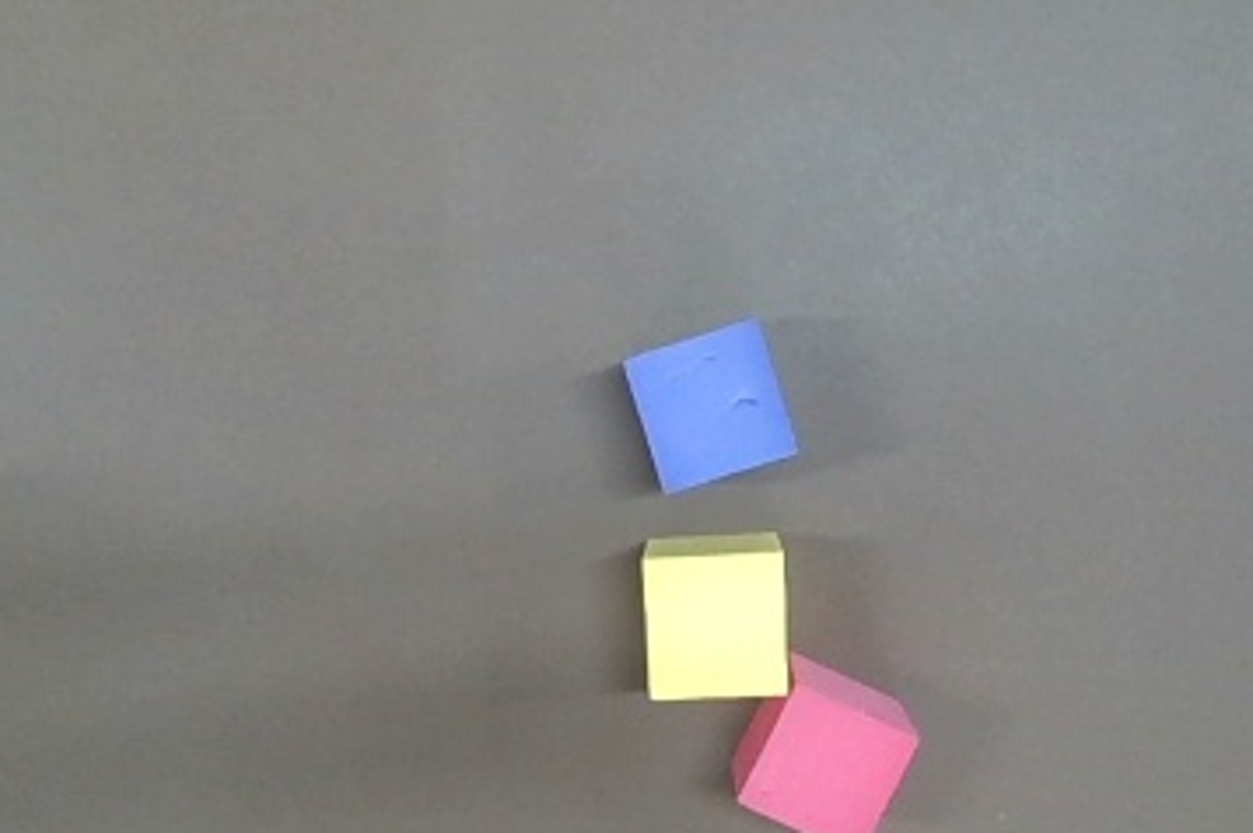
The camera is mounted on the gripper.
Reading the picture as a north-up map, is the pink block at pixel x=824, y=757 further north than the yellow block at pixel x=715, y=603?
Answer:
No.
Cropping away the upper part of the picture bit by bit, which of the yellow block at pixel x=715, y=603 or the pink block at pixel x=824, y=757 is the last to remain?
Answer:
The pink block.
